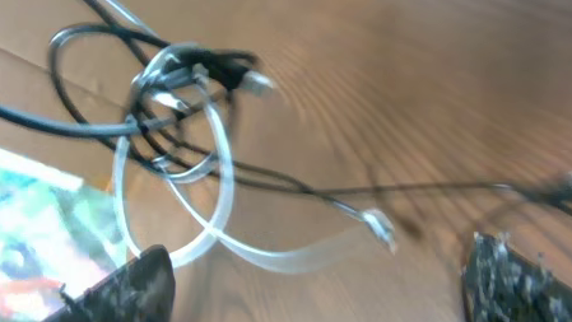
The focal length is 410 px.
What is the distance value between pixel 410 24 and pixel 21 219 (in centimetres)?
101.5

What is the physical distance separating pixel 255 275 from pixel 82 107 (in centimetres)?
66.1

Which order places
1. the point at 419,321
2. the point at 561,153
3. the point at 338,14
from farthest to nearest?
the point at 338,14, the point at 419,321, the point at 561,153

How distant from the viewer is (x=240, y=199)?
57.5cm

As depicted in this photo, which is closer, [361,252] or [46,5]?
[361,252]

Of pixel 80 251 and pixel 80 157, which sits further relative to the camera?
pixel 80 251

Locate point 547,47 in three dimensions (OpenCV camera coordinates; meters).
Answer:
(0.199, -0.086, 0.297)

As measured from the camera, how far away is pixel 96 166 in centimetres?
100.6

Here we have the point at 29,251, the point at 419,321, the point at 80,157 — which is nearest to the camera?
the point at 419,321

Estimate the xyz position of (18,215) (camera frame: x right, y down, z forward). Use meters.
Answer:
(-0.635, 0.129, 1.026)

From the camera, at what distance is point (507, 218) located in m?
0.272

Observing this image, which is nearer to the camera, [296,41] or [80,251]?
[296,41]

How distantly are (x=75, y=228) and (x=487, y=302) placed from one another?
45.56 inches

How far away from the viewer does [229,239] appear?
0.550 m

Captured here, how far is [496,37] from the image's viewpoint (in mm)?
339

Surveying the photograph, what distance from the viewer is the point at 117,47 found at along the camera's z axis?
88.7cm

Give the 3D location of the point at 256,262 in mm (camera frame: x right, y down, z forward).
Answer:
(-32, 115, 482)

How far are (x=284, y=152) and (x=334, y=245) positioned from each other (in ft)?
0.572

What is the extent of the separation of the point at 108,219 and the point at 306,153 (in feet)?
2.555

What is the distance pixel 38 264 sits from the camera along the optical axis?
1096mm

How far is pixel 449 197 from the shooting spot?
1.033 feet

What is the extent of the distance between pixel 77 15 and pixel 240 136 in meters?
0.468

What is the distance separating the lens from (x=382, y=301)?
32.6 cm
